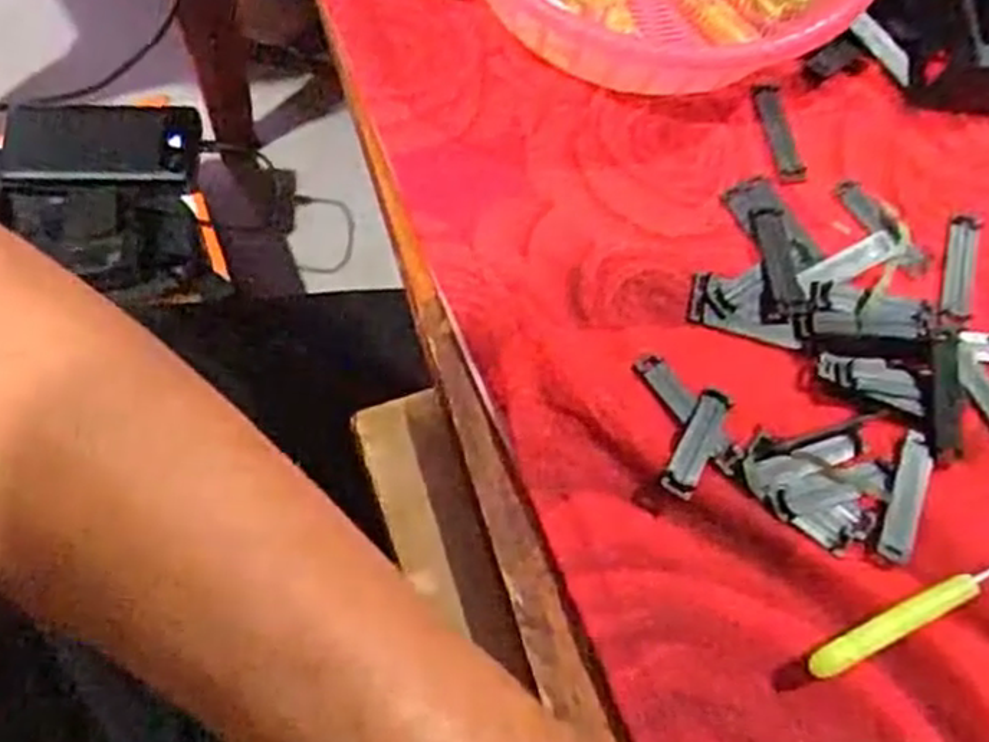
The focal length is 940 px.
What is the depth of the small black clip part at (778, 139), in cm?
37.6
